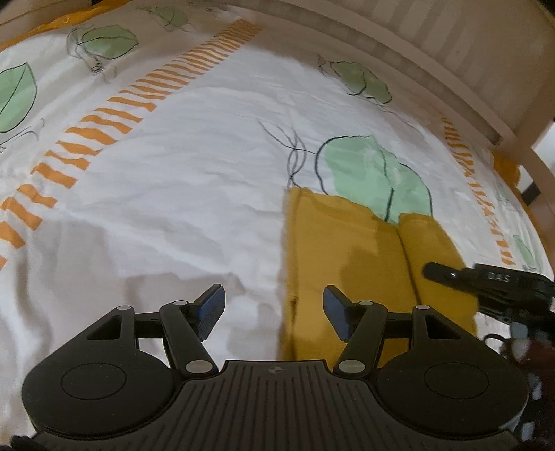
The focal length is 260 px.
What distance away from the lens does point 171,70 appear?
43.1 centimetres

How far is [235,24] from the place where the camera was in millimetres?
663

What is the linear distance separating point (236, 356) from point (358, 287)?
153 mm

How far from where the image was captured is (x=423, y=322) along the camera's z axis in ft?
0.26

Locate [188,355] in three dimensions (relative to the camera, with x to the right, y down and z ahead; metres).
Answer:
(-0.025, 0.035, 0.066)

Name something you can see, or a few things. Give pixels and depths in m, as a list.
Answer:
- pale wooden bed rail (398, 58): 0.823 m
- white bedsheet (194, 194): 0.278 m
- small mustard-yellow knit garment (350, 250): 0.302 m

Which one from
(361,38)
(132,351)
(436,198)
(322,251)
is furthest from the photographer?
(361,38)

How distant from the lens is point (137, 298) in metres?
0.19

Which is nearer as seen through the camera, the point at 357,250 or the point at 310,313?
the point at 310,313

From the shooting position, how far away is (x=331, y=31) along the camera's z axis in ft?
2.62

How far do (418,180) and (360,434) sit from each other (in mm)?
525

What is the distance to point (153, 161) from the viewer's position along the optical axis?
28.5 centimetres

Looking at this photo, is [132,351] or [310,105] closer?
[132,351]

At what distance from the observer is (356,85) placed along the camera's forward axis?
0.69m

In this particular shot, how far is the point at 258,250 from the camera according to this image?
26.1 cm

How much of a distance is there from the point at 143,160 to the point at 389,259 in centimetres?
33.5

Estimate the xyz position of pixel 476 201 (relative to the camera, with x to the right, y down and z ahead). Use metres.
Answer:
(0.568, -0.089, 0.560)

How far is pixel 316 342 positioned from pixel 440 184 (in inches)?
19.86
